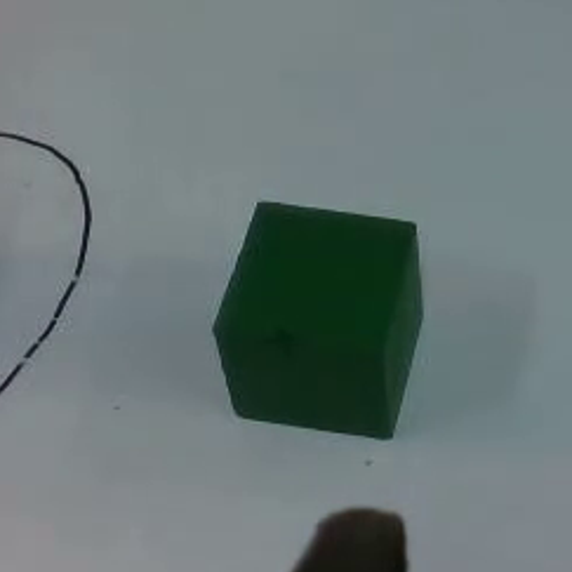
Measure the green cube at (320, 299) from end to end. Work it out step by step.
Physical size ≈ 6.4 cm
Edge pixels: (303, 424), (333, 212)
Size in pixels = sqrt((333 - 303)^2 + (424 - 212)^2) = 214 px
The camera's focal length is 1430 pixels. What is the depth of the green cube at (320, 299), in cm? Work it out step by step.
Depth = focal length * physical size / size in pixels = 1430 * 6.4 / 214 = 42.8 cm
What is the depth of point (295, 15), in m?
0.563
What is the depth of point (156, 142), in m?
0.518
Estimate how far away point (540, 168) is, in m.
0.504
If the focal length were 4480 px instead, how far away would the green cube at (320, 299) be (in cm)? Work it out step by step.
Depth = focal length * physical size / size in pixels = 4480 * 6.4 / 214 = 134.0 cm
